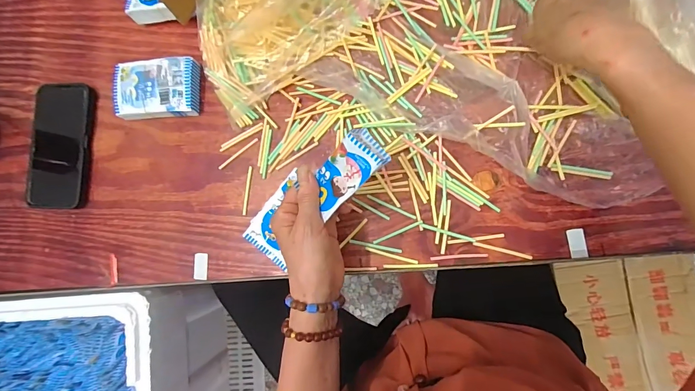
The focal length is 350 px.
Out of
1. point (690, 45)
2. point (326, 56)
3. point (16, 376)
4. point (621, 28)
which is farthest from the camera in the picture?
point (16, 376)

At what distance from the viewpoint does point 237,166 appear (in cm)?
44.3

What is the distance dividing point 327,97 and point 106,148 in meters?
0.308

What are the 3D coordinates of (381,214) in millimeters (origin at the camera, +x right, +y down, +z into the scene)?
(40, 22, 411)

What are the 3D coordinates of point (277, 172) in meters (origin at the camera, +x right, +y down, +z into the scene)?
(-0.087, -0.029, 0.436)

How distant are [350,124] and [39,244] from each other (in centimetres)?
45.1

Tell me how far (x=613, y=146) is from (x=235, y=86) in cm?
44.0

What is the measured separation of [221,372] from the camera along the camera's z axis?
1.980ft

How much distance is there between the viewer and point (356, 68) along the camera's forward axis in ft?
1.404

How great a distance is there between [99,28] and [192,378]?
518 millimetres

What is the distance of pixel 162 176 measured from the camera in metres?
0.458

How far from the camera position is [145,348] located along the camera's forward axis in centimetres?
42.9

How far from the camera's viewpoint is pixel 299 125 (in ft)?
1.419

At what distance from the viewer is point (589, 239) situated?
1.254ft

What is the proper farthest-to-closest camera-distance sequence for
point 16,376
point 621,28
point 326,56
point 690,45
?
point 16,376 → point 326,56 → point 690,45 → point 621,28

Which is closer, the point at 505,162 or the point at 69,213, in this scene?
the point at 505,162

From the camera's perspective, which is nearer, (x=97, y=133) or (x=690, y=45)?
(x=690, y=45)

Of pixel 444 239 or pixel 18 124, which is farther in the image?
pixel 18 124

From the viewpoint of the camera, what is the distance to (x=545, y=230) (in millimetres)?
388

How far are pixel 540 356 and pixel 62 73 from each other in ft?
2.381

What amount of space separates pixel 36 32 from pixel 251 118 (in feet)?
1.196

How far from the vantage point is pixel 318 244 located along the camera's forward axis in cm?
31.8

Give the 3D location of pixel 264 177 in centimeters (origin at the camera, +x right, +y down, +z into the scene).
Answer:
(-10.5, -2.3, 43.8)
